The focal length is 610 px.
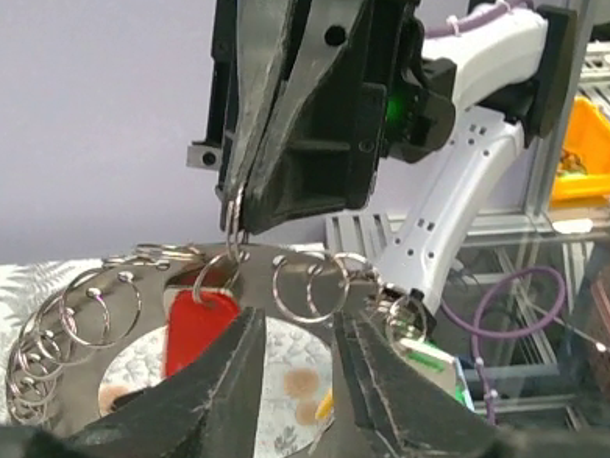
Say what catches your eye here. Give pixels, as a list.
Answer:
- red tag (197, 331)
- ring (88, 315)

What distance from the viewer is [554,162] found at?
810 mm

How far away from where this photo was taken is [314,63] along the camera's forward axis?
200 millimetres

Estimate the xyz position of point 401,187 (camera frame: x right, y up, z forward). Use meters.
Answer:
(0.136, 0.058, 0.855)

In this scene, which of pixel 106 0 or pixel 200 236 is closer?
pixel 106 0

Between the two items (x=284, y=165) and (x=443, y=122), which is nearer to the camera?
(x=284, y=165)

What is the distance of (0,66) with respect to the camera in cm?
71.8

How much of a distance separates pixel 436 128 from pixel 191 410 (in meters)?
0.308

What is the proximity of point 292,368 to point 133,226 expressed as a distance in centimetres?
34.6

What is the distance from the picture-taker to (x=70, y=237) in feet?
2.854

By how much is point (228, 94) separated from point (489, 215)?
2.267 feet

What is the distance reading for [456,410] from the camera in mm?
83

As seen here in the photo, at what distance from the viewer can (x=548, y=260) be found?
30.87 inches

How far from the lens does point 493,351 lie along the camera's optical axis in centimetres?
66.6

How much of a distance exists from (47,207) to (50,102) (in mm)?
161

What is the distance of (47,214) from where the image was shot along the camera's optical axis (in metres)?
0.844

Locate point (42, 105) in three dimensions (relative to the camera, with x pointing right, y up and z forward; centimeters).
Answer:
(-32.2, 15.2, 74.9)

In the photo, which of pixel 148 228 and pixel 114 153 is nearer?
pixel 114 153
